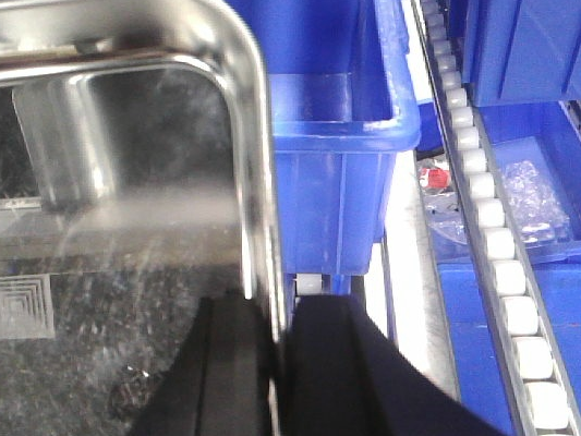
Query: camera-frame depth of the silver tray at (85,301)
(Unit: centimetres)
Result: 16.6 centimetres
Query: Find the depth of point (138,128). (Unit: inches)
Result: 6.6 inches
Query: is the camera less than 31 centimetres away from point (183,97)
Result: yes
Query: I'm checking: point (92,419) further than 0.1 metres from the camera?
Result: yes
